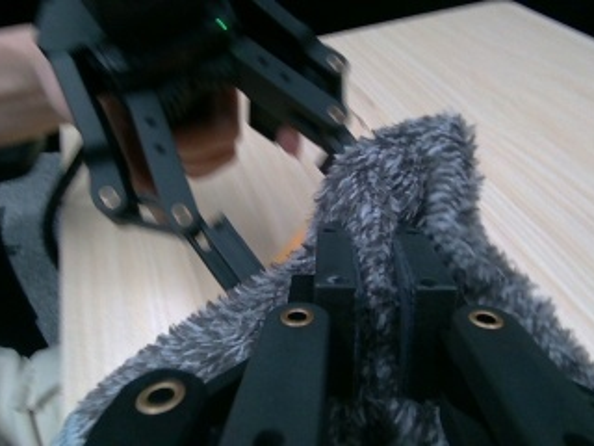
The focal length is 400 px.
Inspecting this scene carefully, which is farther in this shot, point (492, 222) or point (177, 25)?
point (492, 222)

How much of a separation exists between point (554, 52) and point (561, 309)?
1.199 feet

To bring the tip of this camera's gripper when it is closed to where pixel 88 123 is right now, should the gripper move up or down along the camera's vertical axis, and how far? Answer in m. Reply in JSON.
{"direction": "up", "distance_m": 0.039}

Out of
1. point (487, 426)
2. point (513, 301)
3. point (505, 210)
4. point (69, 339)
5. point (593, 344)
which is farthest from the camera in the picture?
point (505, 210)

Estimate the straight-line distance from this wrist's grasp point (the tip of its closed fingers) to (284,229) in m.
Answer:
0.18

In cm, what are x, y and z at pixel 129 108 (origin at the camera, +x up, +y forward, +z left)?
(4.0, 14.4, 5.8)

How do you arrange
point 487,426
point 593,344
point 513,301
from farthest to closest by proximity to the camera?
1. point 593,344
2. point 513,301
3. point 487,426

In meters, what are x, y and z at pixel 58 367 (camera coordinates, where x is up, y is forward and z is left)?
(-0.111, 0.324, 0.183)

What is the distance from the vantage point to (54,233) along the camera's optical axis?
319 mm

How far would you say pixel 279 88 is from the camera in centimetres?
15.0

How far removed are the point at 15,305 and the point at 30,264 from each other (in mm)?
872

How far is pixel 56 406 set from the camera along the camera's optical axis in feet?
0.98

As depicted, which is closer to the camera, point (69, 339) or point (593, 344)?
point (593, 344)

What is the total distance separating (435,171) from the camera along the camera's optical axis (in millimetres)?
88

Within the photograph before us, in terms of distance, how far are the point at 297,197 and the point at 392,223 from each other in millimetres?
229

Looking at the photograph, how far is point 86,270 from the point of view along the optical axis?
0.926 ft

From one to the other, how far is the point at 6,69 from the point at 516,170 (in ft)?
1.15

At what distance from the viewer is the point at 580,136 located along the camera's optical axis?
342 millimetres

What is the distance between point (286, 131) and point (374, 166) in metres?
0.10

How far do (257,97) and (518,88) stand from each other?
1.176ft

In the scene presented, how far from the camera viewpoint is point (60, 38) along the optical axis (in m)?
0.14

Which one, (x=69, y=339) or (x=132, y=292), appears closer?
(x=69, y=339)

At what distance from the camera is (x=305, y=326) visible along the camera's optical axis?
65 millimetres

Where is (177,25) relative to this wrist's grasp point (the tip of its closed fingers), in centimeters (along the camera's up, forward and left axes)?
(7.9, 3.9, 6.0)

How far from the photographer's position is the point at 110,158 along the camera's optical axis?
0.14m

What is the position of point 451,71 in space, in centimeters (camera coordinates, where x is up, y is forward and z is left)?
(16.9, 43.8, -17.4)

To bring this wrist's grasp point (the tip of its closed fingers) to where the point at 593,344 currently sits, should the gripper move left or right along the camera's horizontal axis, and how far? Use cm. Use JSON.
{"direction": "right", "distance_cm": 14.9}
